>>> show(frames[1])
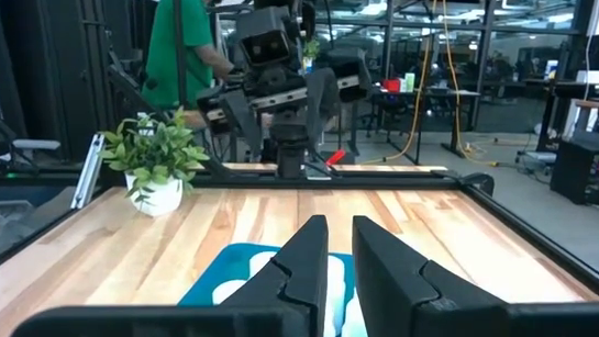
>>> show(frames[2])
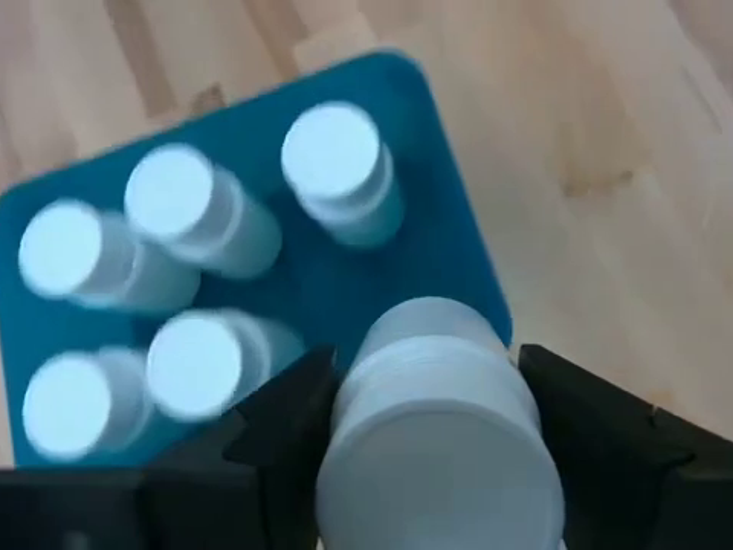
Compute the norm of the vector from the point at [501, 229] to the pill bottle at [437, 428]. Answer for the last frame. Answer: Around 0.7 ft.
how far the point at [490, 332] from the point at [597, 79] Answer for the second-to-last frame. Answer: Around 13.9 ft.
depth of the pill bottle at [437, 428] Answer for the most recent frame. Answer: Around 0.2 ft.
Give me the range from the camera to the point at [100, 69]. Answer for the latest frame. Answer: Around 1.1 ft.
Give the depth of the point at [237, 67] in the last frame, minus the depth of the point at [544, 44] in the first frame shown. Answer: -12.6 ft.
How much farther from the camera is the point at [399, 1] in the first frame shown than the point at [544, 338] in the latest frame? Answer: 12.3 ft.
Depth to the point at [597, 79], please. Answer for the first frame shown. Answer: Around 10.4 ft.
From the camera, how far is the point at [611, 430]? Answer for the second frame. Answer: Around 0.2 ft.
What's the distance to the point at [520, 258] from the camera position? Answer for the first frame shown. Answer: Around 1.6 ft.
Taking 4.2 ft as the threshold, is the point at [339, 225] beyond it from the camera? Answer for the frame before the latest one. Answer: No.
